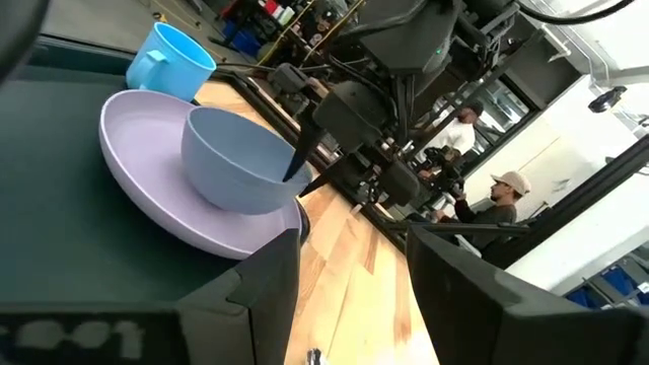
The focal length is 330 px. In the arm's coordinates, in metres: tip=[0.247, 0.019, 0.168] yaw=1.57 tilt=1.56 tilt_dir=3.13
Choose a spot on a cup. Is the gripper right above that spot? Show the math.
Cup: at (172, 67)
Where the gripper would land: below the image
Offset right in the image ≈ -0.176 m
Offset up in the image ≈ 0.318 m
Image right, in the arm's axes = (cos(yaw), sin(yaw)) = (cos(1.57), sin(1.57)) = (0.001, 1.000)
Image up, in the arm's axes = (-sin(yaw), cos(yaw)) = (-1.000, 0.001)
Move = offset right × image right + offset up × image up = -0.176 × (0.001, 1.000) + 0.318 × (-1.000, 0.001) = (-0.318, -0.176) m
New position = tip + move = (0.247, 0.019) + (-0.318, -0.176) = (-0.071, -0.157) m
Distance to move = √((-0.318)² + (-0.176)²) = 0.363 m
Lined up (within 0.02 m)? 0.363 ≥ 0.02, so no
